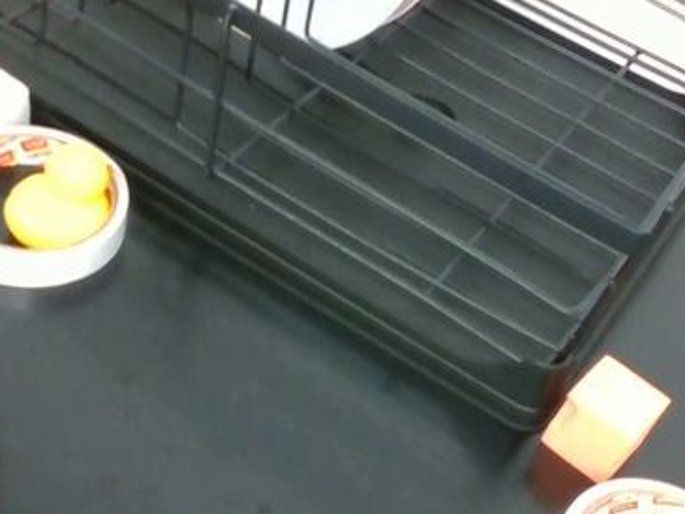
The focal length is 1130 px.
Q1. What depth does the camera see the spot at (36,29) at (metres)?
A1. About 0.648 metres.

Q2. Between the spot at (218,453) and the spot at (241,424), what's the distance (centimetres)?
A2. 1.9 centimetres or so.

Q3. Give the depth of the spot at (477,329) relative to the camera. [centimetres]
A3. About 55.6 centimetres.

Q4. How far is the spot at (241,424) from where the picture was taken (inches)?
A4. Maybe 19.6 inches.

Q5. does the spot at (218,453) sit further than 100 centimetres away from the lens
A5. No

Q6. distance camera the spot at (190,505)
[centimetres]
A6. It's about 46.4 centimetres away.

